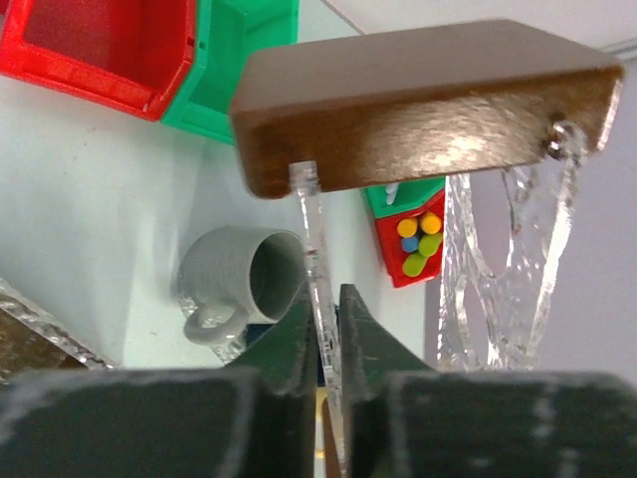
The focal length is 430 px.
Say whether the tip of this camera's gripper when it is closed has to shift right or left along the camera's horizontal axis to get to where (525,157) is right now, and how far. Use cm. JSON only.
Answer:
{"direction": "right", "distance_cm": 4.2}

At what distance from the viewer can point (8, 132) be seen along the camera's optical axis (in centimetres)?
32.7

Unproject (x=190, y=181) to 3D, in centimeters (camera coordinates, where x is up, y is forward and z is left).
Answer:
(5.8, 44.3, 13.0)

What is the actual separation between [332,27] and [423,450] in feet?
2.269

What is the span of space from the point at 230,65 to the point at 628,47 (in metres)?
0.688

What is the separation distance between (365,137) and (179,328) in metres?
0.382

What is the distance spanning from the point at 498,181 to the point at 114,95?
714 millimetres

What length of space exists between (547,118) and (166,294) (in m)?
0.391

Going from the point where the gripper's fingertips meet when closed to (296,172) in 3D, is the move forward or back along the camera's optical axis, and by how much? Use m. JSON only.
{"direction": "back", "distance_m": 0.055}

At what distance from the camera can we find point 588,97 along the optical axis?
0.087m

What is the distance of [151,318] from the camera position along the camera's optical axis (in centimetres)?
40.6

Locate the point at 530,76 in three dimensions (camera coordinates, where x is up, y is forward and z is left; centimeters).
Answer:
(3.3, 8.5, -4.3)

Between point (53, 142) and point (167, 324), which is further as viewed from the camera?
point (167, 324)

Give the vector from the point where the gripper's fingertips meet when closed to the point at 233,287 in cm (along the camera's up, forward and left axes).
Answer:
(-2.4, 23.9, 8.1)

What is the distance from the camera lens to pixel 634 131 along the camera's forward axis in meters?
0.707

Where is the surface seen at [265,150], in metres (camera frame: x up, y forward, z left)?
(0.019, 0.092, 0.011)

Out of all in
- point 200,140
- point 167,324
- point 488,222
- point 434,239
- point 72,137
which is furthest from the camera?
point 488,222

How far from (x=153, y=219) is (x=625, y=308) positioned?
73.9 centimetres

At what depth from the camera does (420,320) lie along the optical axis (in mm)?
814

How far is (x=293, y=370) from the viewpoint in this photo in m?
0.076

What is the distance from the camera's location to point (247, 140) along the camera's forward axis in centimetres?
9.0

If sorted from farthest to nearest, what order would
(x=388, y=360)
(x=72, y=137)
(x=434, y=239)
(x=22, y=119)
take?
(x=434, y=239) > (x=72, y=137) > (x=22, y=119) > (x=388, y=360)

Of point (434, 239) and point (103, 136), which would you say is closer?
point (103, 136)

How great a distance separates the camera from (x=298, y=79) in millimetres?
100

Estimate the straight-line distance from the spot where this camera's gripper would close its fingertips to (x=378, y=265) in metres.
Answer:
0.564

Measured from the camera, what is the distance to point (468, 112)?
0.089 meters

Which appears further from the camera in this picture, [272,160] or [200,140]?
[200,140]
